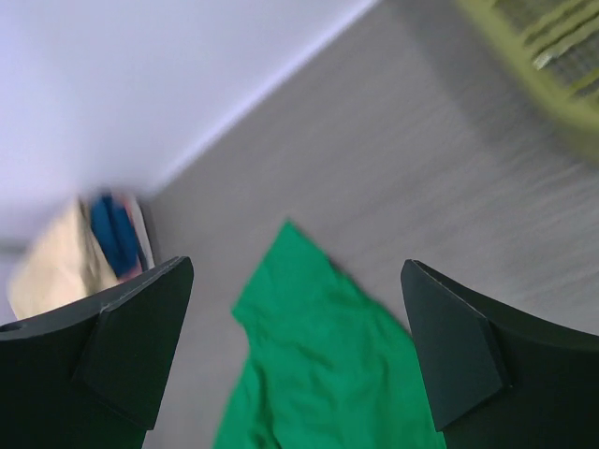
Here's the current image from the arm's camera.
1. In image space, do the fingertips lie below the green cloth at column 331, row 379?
No.
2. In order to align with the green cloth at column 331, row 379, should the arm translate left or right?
I'd say right.
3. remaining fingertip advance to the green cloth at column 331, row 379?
Close to 6.2 cm.
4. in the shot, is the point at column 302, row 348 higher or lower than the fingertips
In the shot, the point at column 302, row 348 appears lower than the fingertips.
